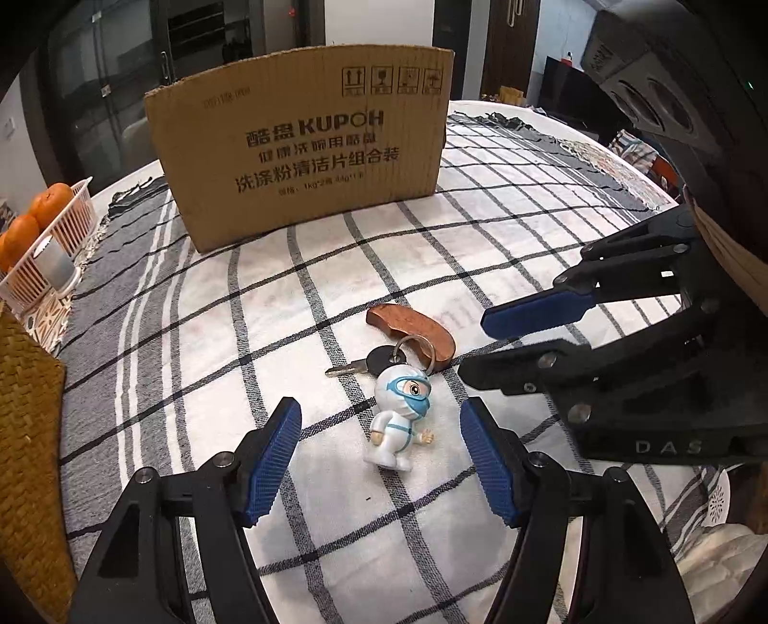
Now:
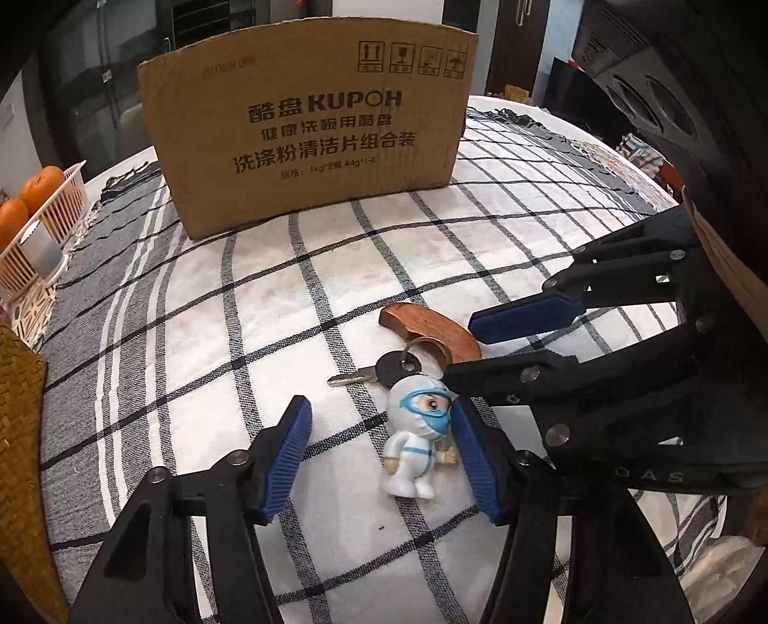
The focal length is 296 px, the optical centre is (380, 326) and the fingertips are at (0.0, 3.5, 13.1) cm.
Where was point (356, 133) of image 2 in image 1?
[344, 152]
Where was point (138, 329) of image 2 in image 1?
[154, 334]
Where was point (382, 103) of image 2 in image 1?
[366, 123]
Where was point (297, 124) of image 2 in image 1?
[290, 146]
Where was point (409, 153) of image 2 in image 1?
[394, 167]
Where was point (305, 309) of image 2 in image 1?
[302, 312]
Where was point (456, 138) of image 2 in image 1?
[438, 150]
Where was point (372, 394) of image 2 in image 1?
[360, 383]
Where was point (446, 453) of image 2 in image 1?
[423, 434]
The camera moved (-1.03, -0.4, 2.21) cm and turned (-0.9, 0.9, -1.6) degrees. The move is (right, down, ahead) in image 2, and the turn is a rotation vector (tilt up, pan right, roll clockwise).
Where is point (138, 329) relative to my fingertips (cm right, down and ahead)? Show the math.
Match in image 1: (154, 334)
Lens distortion: too large to triangulate
Depth: about 14.6 cm
Right of the camera: about -15.9 cm
Down from the camera: about 0.2 cm
Offset = (right, down, depth) - fingertips = (-15.9, 0.2, 14.6) - (0.0, 3.5, 13.1) = (-15.9, -3.3, 1.5) cm
Between the fingers? no
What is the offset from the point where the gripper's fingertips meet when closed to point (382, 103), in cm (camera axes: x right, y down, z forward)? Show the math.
Match in image 1: (366, 123)
Lens distortion: too large to triangulate
Depth: about 15.9 cm
Right of the camera: about 0.1 cm
Down from the camera: about -15.2 cm
Offset = (right, down, depth) - fingertips = (0.1, -15.2, 15.9) - (0.0, 3.5, 13.1) = (0.1, -18.7, 2.8) cm
Between the fingers? no
